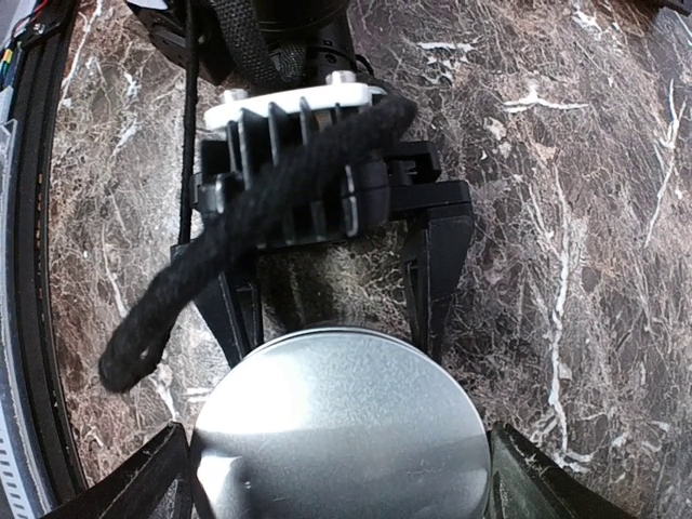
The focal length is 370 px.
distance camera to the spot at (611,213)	196 millimeters
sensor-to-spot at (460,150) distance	209 millimeters
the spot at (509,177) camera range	205 millimeters
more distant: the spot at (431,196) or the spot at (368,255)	The spot at (368,255)
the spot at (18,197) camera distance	235 millimeters
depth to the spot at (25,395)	212 millimeters
